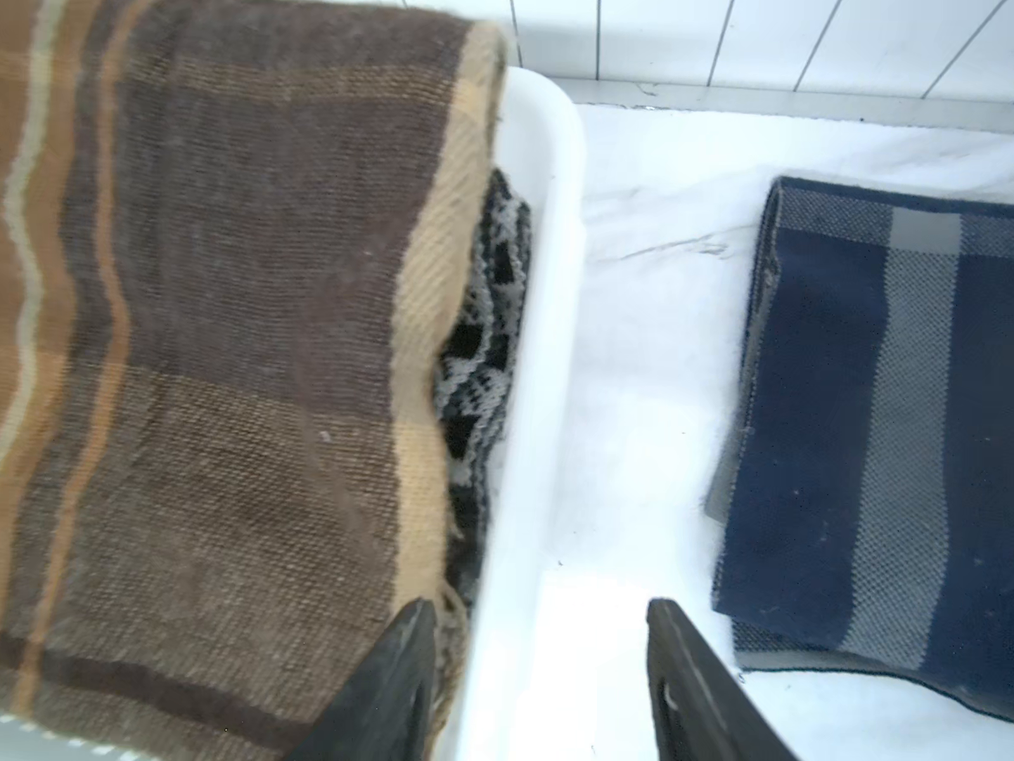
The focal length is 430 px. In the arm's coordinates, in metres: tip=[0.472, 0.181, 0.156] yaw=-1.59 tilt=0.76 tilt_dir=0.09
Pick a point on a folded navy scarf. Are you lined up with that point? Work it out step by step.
Folded navy scarf: at (935, 429)
Where the gripper would land if lowered vertically: (574, 563)
Error right in the picture ≈ 0.171 m
Error up in the picture ≈ 0.059 m
Picture right, in the arm's axes = (cos(yaw), sin(yaw)) = (cos(-1.59), sin(-1.59)) = (-0.019, -1.000)
Picture up, in the arm's axes = (-sin(yaw), cos(yaw)) = (1.000, -0.019)
Move = error right × picture right + error up × picture up = 0.171 × (-0.019, -1.000) + 0.059 × (1.000, -0.019) = (0.056, -0.172) m
Target = tip + move = (0.472, 0.181) + (0.056, -0.172) = (0.528, 0.009) m
Distance to move = √(0.056² + (-0.172)²) = 0.181 m
Lined up (within 0.02 m)? 0.181 ≥ 0.02, so no
